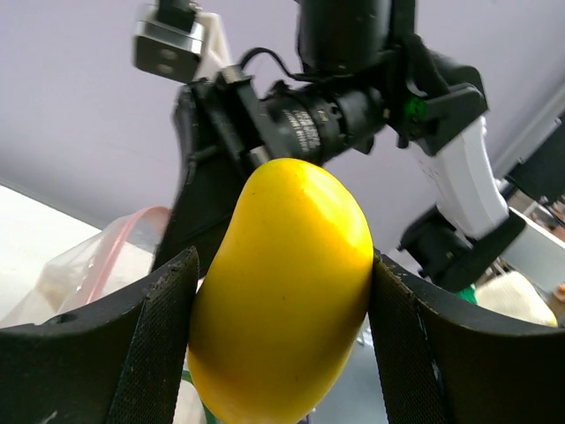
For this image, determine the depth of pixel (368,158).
70 cm

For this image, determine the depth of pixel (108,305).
9 cm

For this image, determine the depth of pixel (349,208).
12 cm

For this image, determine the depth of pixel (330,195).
12 cm

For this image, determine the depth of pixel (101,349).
7 cm

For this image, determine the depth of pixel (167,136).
66 cm

